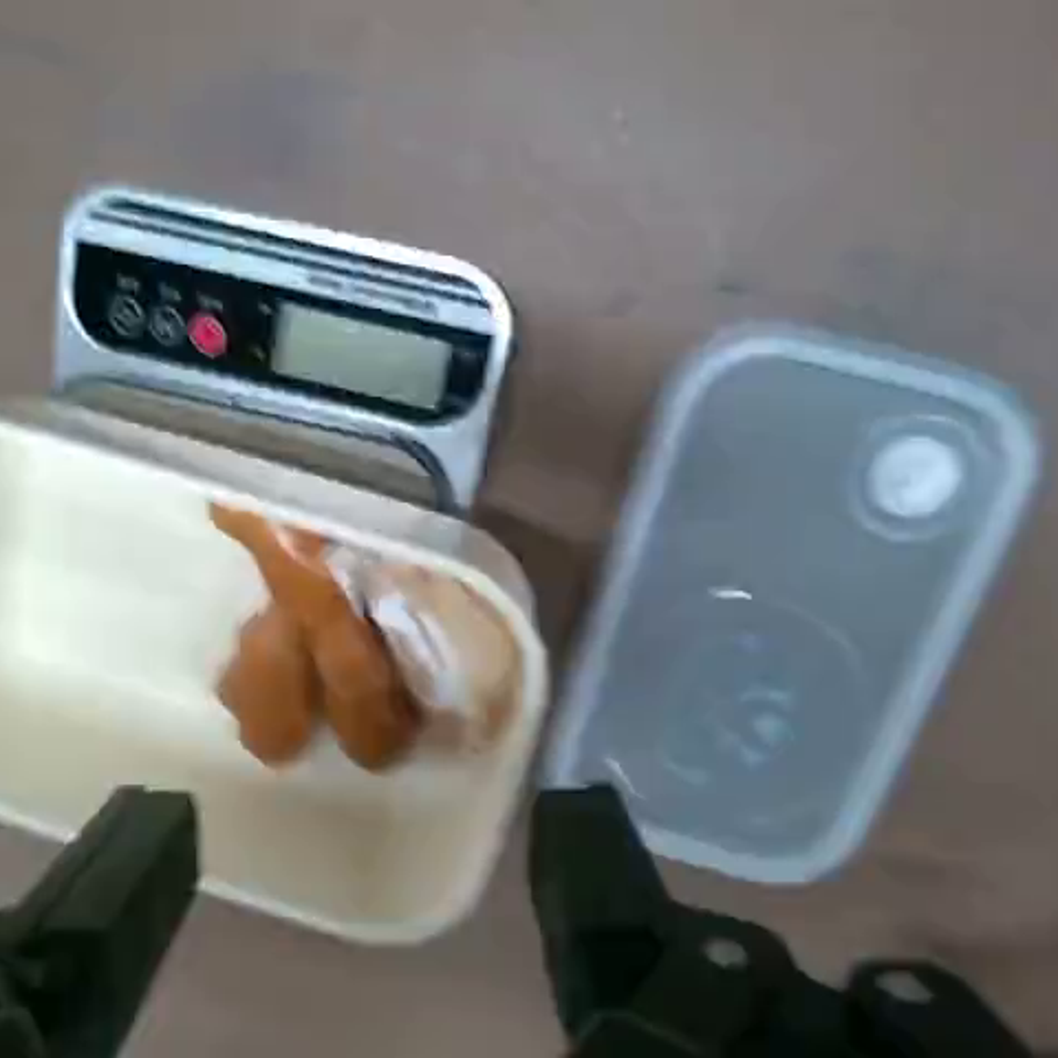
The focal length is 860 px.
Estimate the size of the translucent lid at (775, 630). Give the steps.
Actual size ≈ 19.3 cm
Edge pixels: (688, 858), (884, 348)
Size in pixels = √((884 - 688)² + (858 - 348)²) = 546 px
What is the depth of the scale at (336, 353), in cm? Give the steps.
Actual size ≈ 14.7 cm
Edge pixels: (57, 286), (496, 396)
Size in pixels = √((496 - 57)² + (396 - 286)²) = 453 px
Depth = focal length · actual size / size in pixels = 860 · 14.7 / 453 = 27.9 cm
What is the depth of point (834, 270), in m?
0.253
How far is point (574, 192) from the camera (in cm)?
25.9
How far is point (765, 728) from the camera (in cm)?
30.0
